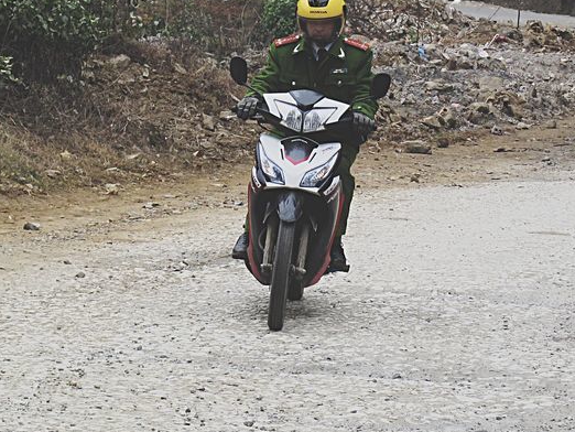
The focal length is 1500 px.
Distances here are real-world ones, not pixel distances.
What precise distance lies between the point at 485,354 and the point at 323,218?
1.30m

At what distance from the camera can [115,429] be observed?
20.4 feet

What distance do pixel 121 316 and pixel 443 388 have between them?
217 cm

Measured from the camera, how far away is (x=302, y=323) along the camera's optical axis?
820cm

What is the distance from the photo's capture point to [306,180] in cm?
815

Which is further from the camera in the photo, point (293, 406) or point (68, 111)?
point (68, 111)

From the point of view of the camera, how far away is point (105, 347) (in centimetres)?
759

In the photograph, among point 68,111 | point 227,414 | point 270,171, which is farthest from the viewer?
point 68,111

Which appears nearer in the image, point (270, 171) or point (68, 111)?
point (270, 171)

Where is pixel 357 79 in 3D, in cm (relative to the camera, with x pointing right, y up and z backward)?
(41, 80, -874)

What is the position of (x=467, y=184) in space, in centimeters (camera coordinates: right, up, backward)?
(169, 29, -1401)

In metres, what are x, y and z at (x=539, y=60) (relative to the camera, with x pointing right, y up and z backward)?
(3.71, 2.29, -21.80)

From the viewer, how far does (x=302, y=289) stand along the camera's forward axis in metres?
8.52

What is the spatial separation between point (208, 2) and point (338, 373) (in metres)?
15.9

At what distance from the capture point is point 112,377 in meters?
7.03

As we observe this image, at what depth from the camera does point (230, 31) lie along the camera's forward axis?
1970 cm

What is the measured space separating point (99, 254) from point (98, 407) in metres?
3.89

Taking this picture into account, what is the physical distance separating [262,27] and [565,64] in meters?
4.96

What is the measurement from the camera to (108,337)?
7.81 m

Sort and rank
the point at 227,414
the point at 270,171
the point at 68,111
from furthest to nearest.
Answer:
1. the point at 68,111
2. the point at 270,171
3. the point at 227,414

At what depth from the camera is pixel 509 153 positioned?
53.8 ft

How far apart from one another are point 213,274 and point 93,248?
53.8 inches
